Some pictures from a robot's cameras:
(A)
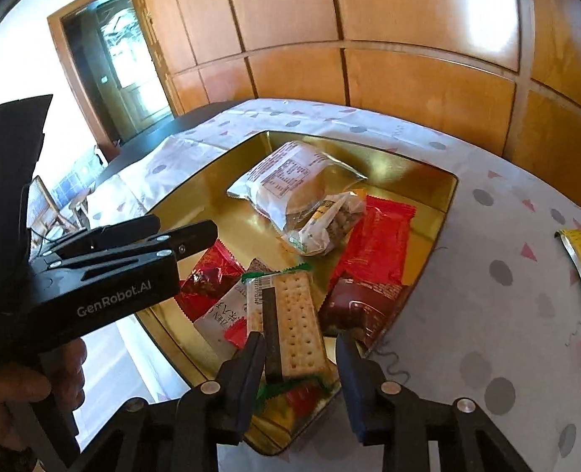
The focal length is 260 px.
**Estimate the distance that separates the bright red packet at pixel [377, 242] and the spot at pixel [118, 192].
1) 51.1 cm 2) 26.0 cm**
1)

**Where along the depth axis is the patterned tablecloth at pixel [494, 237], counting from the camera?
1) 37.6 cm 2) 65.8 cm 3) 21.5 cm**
3)

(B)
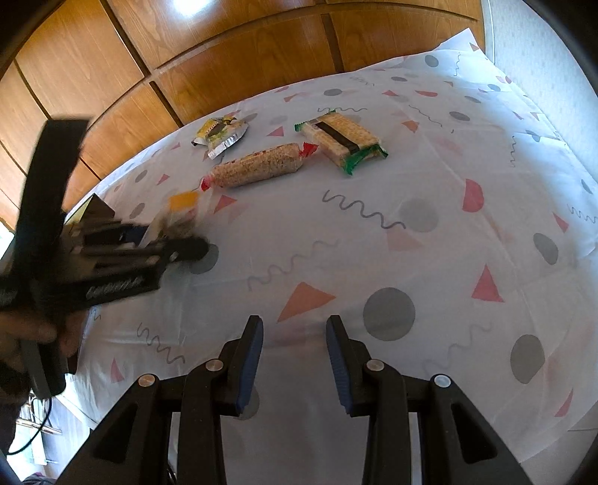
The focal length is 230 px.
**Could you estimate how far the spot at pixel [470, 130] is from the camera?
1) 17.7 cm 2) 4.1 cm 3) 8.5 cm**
1)

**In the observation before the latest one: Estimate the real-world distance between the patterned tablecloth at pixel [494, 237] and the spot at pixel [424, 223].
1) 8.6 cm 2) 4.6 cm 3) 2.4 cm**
1)

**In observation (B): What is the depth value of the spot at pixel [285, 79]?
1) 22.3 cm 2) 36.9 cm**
2)

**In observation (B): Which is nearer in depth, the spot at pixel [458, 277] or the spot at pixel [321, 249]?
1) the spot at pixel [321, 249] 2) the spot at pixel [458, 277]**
2)

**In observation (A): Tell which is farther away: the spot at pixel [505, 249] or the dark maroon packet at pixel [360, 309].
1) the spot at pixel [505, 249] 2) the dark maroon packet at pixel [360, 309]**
1)

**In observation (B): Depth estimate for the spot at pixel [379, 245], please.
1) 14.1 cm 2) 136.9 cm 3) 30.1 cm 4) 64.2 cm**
1)

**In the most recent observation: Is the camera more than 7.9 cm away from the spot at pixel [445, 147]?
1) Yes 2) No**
1)

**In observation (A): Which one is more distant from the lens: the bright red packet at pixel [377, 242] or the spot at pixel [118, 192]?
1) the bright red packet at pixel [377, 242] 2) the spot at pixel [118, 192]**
2)

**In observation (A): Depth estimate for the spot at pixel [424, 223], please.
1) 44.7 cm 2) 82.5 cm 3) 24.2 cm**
3)

